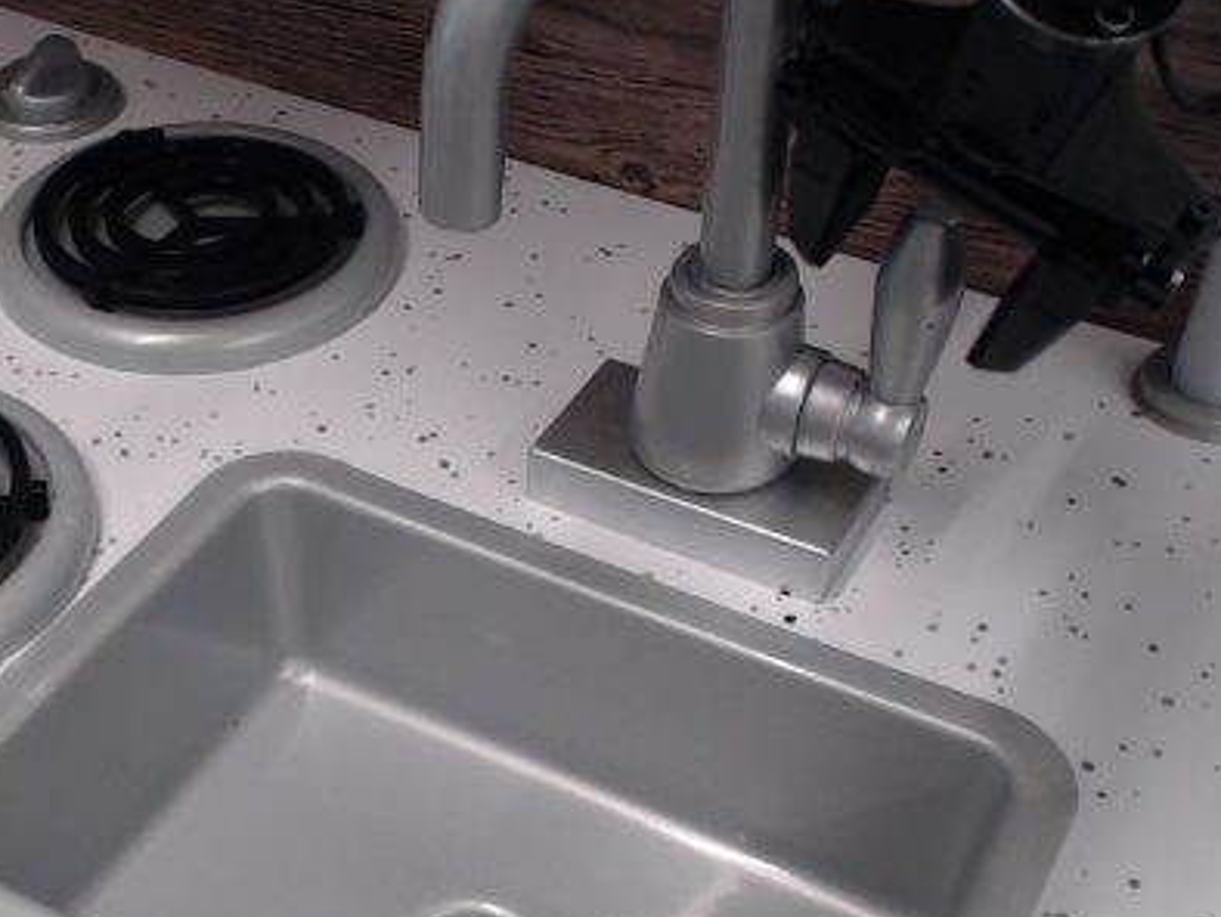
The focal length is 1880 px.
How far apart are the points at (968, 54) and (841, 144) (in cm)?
4.3
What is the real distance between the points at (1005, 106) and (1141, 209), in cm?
3.7
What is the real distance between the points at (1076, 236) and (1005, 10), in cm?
7.0
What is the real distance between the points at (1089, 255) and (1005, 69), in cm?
4.9
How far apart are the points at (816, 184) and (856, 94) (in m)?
0.024
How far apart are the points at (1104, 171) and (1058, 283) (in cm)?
2.6
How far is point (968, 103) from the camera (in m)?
0.398
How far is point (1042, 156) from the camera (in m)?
0.397
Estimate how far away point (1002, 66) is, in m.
0.384
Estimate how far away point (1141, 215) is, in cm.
39.8
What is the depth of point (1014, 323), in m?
0.437
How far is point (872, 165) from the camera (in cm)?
45.5
